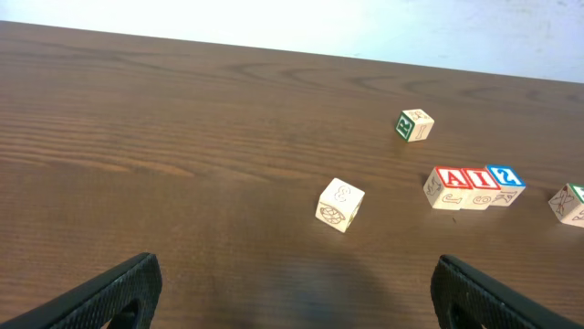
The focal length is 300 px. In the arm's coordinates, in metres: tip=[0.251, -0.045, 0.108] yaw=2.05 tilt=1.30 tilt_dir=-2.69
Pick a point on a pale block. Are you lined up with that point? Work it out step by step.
Pale block: at (447, 186)
Spot straight below the gripper: below the image
Gap right in the image ~ 0.157 m
Gap up in the image ~ 0.147 m
Image right, in the arm's axes = (cos(yaw), sin(yaw)) = (cos(2.05), sin(2.05)) = (-0.461, 0.887)
Image up, in the arm's axes = (-sin(yaw), cos(yaw)) = (-0.887, -0.461)
Move = gap right * image right + gap up * image up = 0.157 * (-0.461, 0.887) + 0.147 * (-0.887, -0.461) = (-0.203, 0.071) m
New position = tip + move = (0.251, -0.045) + (-0.203, 0.071) = (0.048, 0.026) m
Length of the move = sqrt((-0.203)**2 + 0.071**2) = 0.215 m
Lined up (within 0.02 m)? 0.215 >= 0.02, so no
